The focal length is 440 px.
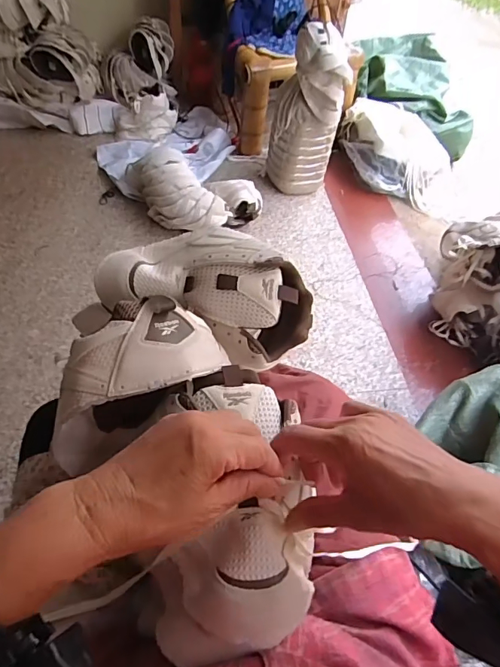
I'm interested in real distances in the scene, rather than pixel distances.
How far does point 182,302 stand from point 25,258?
0.936 metres

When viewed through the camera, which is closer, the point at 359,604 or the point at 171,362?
the point at 171,362

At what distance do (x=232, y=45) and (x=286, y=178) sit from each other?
0.478 meters

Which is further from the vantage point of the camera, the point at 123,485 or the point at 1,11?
the point at 1,11

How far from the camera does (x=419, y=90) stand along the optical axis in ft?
5.705

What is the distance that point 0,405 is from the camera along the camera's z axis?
0.919m

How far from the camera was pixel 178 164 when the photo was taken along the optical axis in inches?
49.97

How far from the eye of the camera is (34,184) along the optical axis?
4.581 feet

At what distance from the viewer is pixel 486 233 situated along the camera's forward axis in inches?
41.09

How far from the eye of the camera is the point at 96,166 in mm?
1475

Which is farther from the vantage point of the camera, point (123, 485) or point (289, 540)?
point (289, 540)

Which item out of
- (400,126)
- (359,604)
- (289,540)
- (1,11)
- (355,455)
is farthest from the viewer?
(400,126)

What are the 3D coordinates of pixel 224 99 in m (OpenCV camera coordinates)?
(-0.097, -0.877, 1.655)

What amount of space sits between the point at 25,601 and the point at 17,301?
3.319 ft

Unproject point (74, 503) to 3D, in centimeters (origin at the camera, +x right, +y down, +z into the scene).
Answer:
(-9.5, 9.2, 24.0)

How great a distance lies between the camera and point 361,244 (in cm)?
137.7

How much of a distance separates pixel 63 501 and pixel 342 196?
1476 millimetres

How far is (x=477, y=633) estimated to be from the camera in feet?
0.883

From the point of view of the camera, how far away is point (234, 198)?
1279 millimetres

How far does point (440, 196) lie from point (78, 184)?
1.231 m

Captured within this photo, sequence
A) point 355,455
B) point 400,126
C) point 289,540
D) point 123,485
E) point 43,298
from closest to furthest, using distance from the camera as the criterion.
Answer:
point 123,485, point 355,455, point 289,540, point 43,298, point 400,126

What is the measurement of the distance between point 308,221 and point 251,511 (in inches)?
48.06

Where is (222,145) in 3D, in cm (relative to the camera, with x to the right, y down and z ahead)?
(-9.7, -66.4, 155.9)
